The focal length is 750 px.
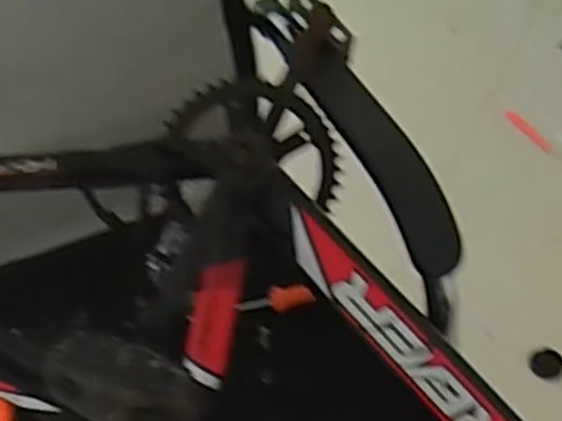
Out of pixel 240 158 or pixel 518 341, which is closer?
pixel 240 158

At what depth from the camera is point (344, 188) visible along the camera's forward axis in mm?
640

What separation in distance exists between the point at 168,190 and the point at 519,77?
1122 millimetres

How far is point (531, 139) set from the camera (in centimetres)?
145.3

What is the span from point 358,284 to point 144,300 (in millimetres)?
246

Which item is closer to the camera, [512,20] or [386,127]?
[386,127]

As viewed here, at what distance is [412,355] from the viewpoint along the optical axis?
57.8cm

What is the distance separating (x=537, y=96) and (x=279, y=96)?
3.208ft

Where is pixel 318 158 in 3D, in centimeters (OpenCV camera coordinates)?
(3.2, -4.5, 64.2)

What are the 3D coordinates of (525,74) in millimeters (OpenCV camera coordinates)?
(514, -286, 1556)

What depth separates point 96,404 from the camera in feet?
1.377

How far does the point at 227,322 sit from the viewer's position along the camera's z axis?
589 millimetres

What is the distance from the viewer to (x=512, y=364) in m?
1.186

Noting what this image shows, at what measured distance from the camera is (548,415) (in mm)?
1157

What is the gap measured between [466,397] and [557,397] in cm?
65.1

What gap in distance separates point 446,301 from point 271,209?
162 millimetres

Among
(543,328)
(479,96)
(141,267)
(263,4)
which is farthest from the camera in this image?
(479,96)

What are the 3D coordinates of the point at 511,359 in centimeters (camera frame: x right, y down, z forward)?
(36.8, 23.8, 118.8)

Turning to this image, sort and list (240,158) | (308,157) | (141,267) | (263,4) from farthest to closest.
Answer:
(263,4)
(141,267)
(308,157)
(240,158)

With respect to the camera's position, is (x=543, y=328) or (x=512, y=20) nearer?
(x=543, y=328)

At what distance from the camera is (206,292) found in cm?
58.8

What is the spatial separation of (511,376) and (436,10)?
112.6 cm

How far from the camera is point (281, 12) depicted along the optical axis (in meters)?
0.770
